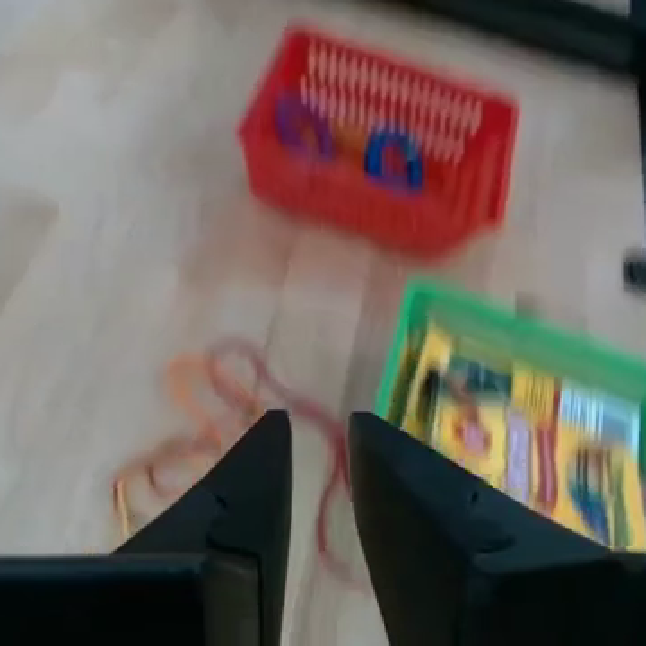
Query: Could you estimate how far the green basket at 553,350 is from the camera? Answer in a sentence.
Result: Relative to the camera, the green basket at 553,350 sits at a depth of 0.285 m.
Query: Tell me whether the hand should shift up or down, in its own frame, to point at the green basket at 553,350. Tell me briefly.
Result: Go down.
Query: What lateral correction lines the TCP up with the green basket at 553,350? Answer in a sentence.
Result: Seen from the wrist camera, the green basket at 553,350 is offset from the fingertips by 0.130 m right.
